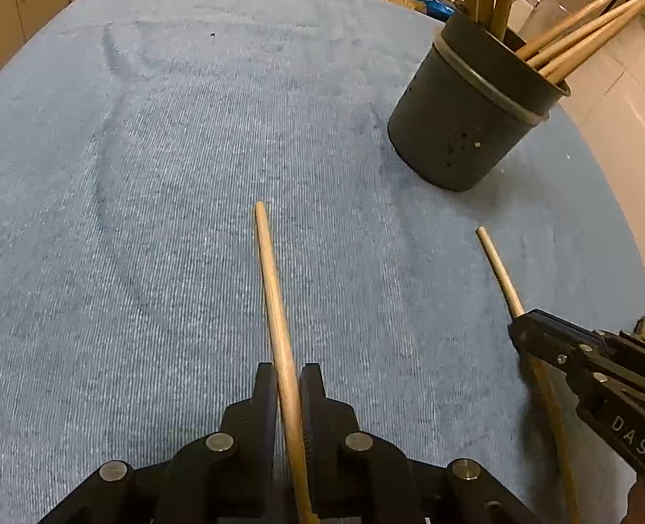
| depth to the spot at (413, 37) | 339 mm |
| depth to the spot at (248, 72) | 211 mm |
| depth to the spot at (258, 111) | 193 mm |
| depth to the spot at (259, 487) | 66 mm |
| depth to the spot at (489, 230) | 206 mm |
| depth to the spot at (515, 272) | 196 mm |
